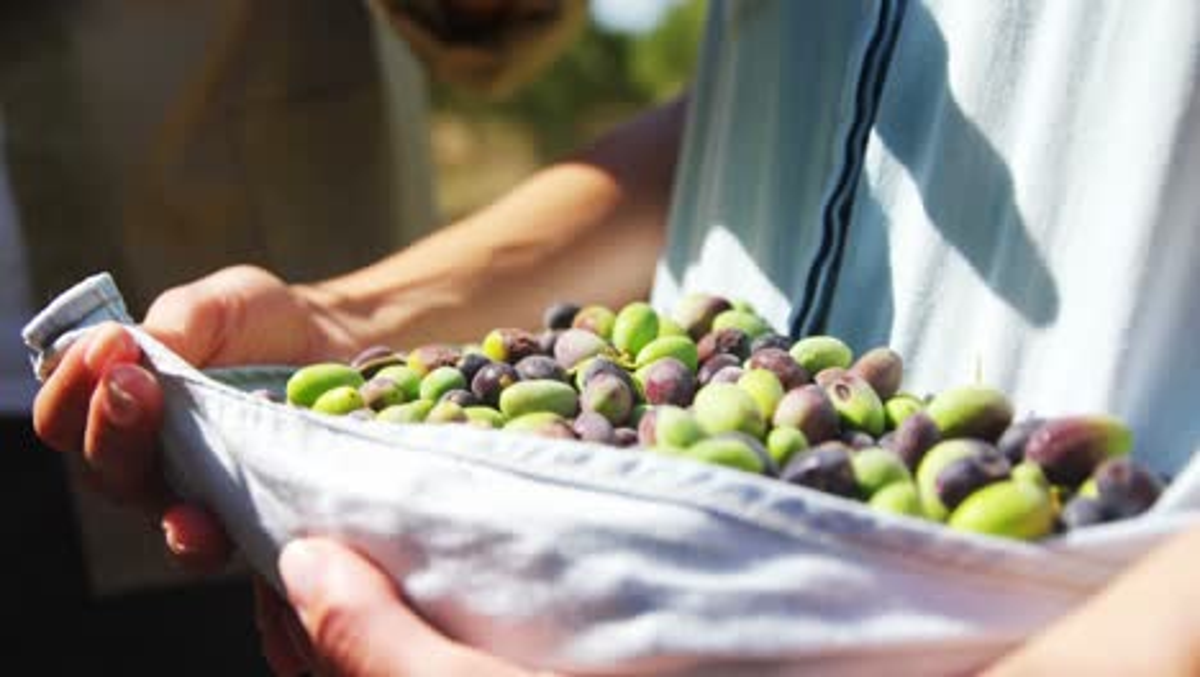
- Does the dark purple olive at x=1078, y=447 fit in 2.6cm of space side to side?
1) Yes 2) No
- 1
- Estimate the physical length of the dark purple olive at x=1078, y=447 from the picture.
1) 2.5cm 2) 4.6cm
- 1
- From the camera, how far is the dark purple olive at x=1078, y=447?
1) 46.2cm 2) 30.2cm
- 1
